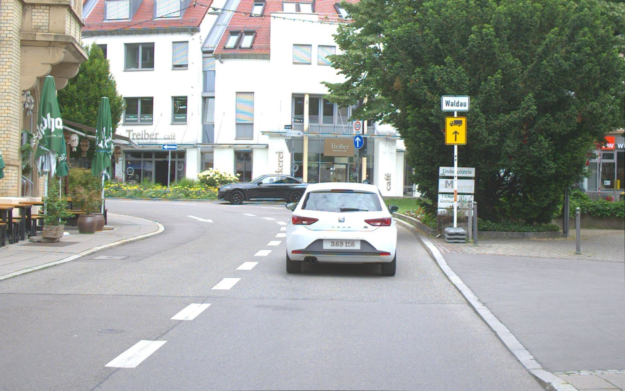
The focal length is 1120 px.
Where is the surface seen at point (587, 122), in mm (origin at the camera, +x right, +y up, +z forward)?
(6125, 1521, 24644)

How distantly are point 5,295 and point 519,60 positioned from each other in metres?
14.0

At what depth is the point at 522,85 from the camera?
24.8 metres

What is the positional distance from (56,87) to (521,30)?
1211cm

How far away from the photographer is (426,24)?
26128 millimetres

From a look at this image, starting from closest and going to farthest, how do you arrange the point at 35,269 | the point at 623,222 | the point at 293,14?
1. the point at 35,269
2. the point at 623,222
3. the point at 293,14

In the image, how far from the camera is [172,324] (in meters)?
11.6

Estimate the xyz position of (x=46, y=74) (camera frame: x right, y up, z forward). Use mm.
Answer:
(-6221, 2733, 26261)

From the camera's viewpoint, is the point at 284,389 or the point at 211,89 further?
the point at 211,89

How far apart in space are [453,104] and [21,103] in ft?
31.8

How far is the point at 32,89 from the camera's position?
26.2m

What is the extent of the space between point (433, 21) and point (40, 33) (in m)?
9.21

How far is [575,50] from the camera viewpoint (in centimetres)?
2439

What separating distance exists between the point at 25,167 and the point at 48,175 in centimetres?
338

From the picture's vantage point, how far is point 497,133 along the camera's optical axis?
24606mm

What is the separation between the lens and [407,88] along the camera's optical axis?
91.0 ft

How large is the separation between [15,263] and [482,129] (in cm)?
1078

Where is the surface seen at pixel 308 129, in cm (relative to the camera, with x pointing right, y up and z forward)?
(-9, 311, 5659)

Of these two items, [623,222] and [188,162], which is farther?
[188,162]

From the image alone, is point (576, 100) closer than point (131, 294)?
No

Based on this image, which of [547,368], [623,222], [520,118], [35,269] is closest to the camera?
[547,368]

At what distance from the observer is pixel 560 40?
24.2 m

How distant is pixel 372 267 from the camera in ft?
54.8
